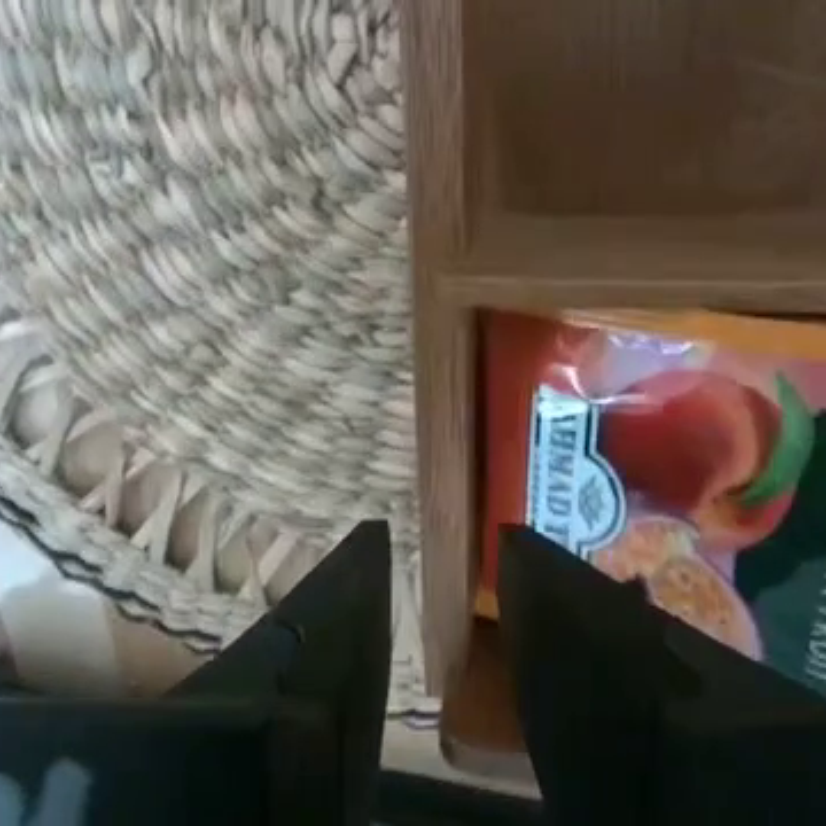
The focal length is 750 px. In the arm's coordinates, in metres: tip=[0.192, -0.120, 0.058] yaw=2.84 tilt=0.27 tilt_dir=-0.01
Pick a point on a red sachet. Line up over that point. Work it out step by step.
Red sachet: pixel (762, 517)
Spot straight below the gripper: (463, 486)
Gap right in the image ≈ 0.045 m
Gap up in the image ≈ 0.004 m
Image right, in the arm's axes = (cos(yaw), sin(yaw)) = (cos(2.84), sin(2.84)) = (-0.955, 0.297)
Image up, in the arm's axes = (-sin(yaw), cos(yaw)) = (-0.297, -0.955)
Move = gap right · image right + gap up · image up = 0.045 · (-0.955, 0.297) + 0.004 · (-0.297, -0.955) = (-0.044, 0.010) m
Goal = tip + move = (0.192, -0.120) + (-0.044, 0.010) = (0.148, -0.110) m
Distance to move = √((-0.044)² + 0.010²) = 0.045 m
Already lined up (within 0.02 m)? 0.045 ≥ 0.02, so no
